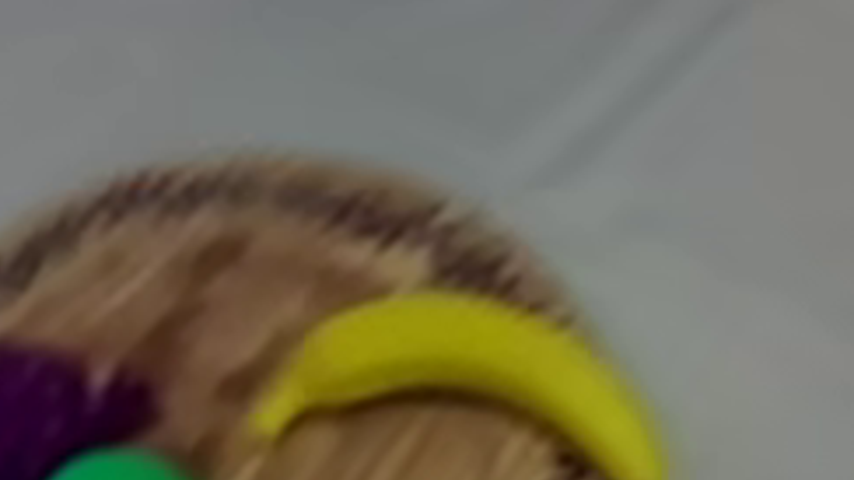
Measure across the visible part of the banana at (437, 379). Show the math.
Actual size ≈ 12.6 cm
Edges: (295, 355), (650, 417)
Size in the image = sqrt((650 - 295)^2 + (417 - 355)^2) = 360 px
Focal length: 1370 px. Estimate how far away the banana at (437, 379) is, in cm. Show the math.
Depth = focal length * actual size / size in the image = 1370 * 12.6 / 360 = 48.0 cm
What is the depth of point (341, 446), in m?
0.47
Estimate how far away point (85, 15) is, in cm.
58.0
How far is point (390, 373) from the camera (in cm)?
46.2
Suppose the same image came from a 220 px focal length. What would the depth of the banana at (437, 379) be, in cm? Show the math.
Depth = focal length * actual size / size in the image = 220 * 12.6 / 360 = 7.7 cm
